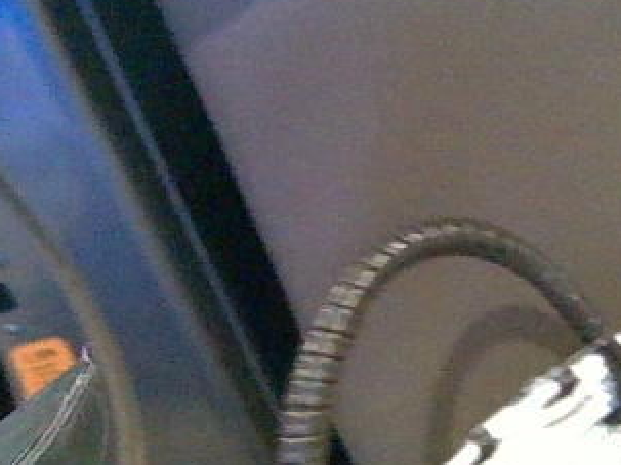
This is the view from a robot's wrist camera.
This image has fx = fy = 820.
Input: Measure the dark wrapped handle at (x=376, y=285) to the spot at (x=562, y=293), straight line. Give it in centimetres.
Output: 7.4
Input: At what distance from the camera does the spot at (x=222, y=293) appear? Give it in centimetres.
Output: 36.1
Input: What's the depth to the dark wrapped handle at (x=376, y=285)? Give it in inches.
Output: 8.8
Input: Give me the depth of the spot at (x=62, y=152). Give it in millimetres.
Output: 309
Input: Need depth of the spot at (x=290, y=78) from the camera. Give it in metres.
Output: 0.301
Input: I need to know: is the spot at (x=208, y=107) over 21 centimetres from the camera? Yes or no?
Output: Yes.
